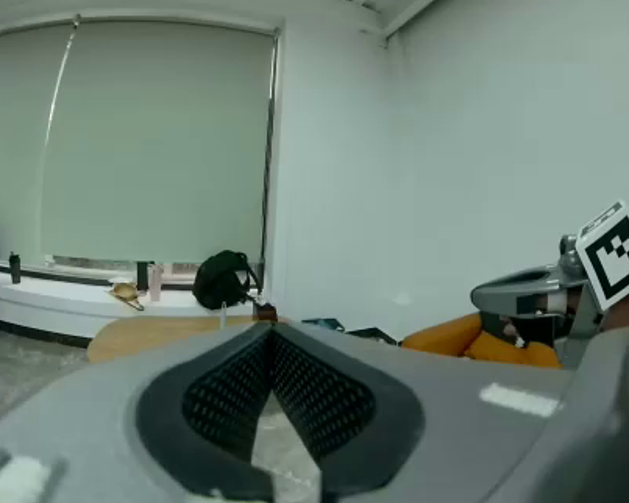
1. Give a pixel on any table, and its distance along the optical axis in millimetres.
(156,331), 945 mm
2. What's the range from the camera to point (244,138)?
Approximately 1546 mm.
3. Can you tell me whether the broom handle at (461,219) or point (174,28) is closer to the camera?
I can't see the broom handle here.
